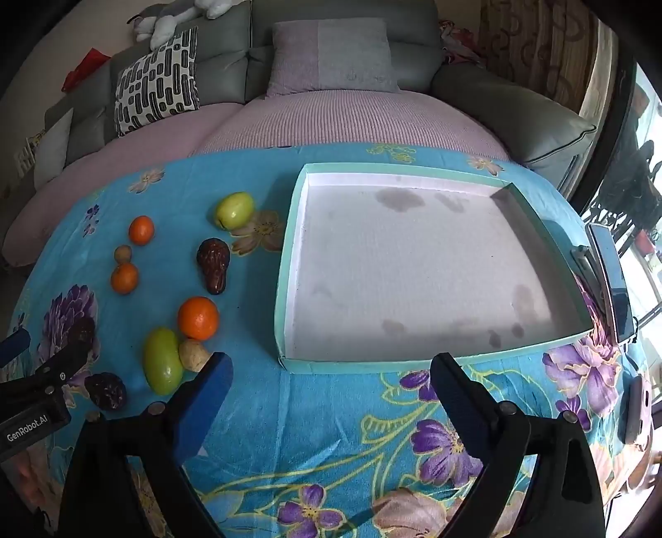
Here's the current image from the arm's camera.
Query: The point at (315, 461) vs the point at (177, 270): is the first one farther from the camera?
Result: Nope.
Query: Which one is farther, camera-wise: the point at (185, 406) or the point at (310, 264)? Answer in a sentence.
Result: The point at (310, 264) is deeper.
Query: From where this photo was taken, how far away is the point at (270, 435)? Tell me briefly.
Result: About 0.148 m.
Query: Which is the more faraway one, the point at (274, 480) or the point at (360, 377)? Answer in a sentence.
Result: The farther one is the point at (360, 377).
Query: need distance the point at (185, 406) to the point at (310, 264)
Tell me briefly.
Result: Estimated: 0.174 m.
